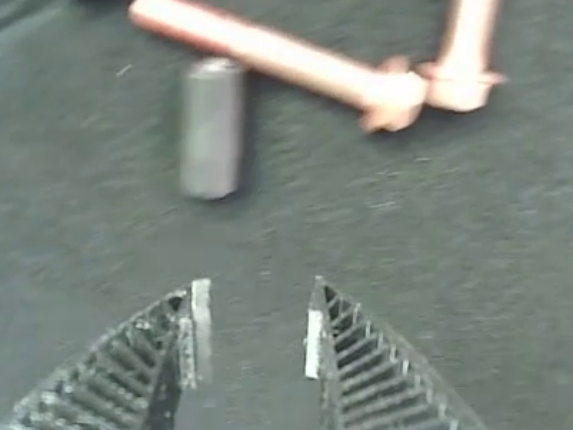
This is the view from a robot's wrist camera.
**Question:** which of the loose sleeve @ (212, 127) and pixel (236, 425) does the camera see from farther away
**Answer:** pixel (236, 425)

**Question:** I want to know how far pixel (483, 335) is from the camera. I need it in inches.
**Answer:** 7.8 inches

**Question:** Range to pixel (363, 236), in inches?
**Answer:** 7.3 inches

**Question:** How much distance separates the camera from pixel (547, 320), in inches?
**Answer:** 7.8 inches

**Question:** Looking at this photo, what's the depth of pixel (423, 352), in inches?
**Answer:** 7.9 inches

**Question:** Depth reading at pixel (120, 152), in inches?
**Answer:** 6.9 inches

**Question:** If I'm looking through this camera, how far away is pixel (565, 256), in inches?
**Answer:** 7.4 inches

